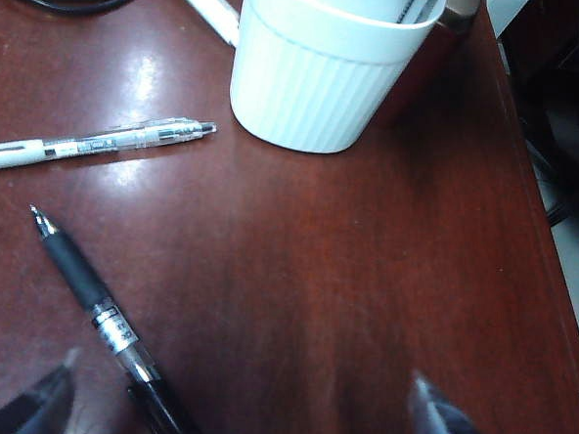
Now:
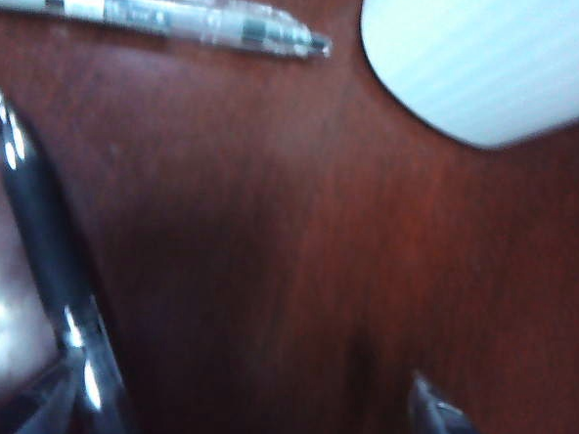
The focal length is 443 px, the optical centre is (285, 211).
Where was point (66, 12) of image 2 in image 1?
[57, 155]
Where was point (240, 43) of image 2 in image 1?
[160, 142]
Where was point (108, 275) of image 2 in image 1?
[116, 287]
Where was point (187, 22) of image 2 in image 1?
[126, 141]
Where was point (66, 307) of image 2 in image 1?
[95, 305]
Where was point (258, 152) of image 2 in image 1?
[189, 197]
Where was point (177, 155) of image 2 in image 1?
[140, 212]
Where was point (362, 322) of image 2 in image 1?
[287, 277]
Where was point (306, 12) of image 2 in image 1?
[196, 113]
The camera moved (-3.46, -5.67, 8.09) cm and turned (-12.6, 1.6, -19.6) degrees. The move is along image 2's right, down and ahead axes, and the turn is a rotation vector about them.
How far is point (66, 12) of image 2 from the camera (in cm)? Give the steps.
Match in image 1: (57, 155)
Lens distortion: small
Corrected for the turn = (57, 155) rotated by (12.6, -1.6, 19.6) degrees = (76, -33)
Disparity in y = -33 - 12 = -45 px
Pixels from centre = -33 - 211 = -244 px
Depth = (focal length * move down - pixels from centre * move ahead) / disparity = (443 * (-5.67) - (-244) * 8.09) / (-45) = (-2511.81 - (-1973.96)) / (-45) = -537.85 / (-45) = 12.0 cm
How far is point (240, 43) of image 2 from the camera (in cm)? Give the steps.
Match in image 1: (160, 142)
Lens distortion: small
Corrected for the turn = (160, 142) rotated by (12.6, -1.6, 19.6) degrees = (188, -7)
Disparity in x = 188 - 240 = -52 px
Pixels from centre = 188 - 285 = -97 px
Depth = (focal length * move right - pixels from centre * move ahead) / disparity = (443 * (-3.46) - (-97) * 8.09) / (-52) = (-1532.78 - (-784.73)) / (-52) = -748.05 / (-52) = 14.4 cm
